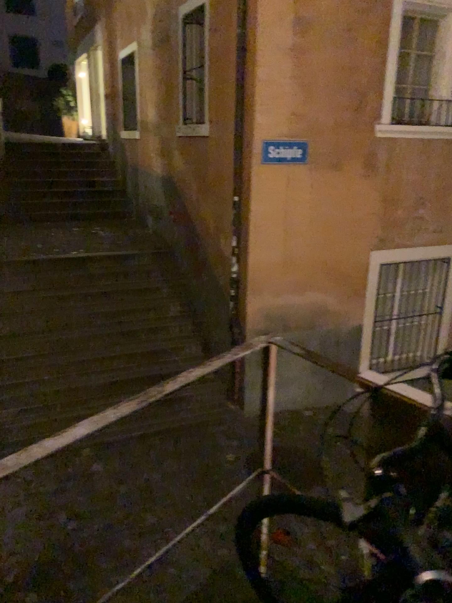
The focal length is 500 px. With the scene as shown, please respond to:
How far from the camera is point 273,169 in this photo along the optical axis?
4859mm

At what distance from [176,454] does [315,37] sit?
414cm

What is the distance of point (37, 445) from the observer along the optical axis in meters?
0.89

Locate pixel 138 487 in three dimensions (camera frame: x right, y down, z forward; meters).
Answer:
(-0.75, 1.67, 4.30)

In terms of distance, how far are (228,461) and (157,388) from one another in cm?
383

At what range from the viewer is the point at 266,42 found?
4496mm

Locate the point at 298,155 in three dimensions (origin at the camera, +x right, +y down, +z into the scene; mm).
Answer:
(726, -1368, 4883)

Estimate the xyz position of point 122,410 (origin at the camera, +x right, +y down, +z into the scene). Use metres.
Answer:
(-0.22, 0.24, 1.05)

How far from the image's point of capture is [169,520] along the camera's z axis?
3.97 m

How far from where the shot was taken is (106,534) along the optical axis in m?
3.76

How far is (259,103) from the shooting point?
4.63m

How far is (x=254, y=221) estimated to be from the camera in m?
5.00

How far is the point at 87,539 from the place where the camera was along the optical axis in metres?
3.70

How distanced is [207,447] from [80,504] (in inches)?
53.9

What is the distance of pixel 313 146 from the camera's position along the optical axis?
16.1 feet
